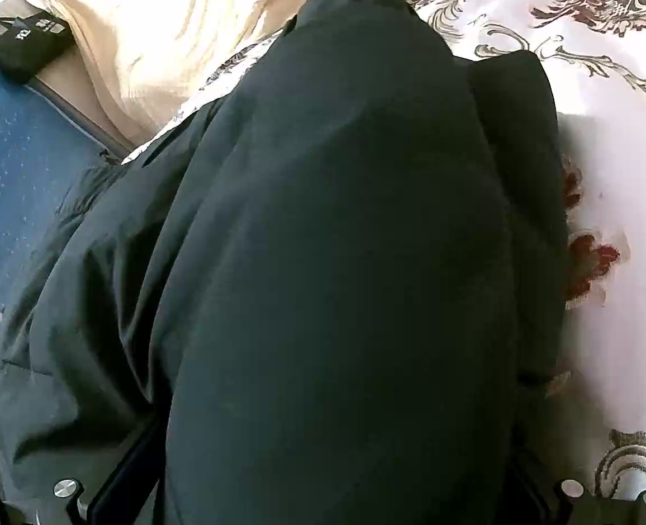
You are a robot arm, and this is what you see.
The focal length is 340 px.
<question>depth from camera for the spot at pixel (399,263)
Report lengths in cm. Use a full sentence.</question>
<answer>The estimated depth of the spot at pixel (399,263) from the camera is 7.0 cm.</answer>
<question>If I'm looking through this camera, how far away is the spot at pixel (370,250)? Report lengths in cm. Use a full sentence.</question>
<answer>From where the picture was taken, the spot at pixel (370,250) is about 7.1 cm away.</answer>
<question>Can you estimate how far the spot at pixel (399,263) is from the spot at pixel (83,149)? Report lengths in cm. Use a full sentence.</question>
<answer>A string stretched from the spot at pixel (83,149) to the spot at pixel (399,263) would measure 140.5 cm.</answer>
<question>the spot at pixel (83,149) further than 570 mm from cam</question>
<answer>yes</answer>
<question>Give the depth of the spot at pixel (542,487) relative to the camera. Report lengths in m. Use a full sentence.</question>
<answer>From the lens, the spot at pixel (542,487) is about 0.057 m away.</answer>
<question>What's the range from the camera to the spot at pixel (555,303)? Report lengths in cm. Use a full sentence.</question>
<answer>The distance between the lens and the spot at pixel (555,303) is 10.0 cm.</answer>
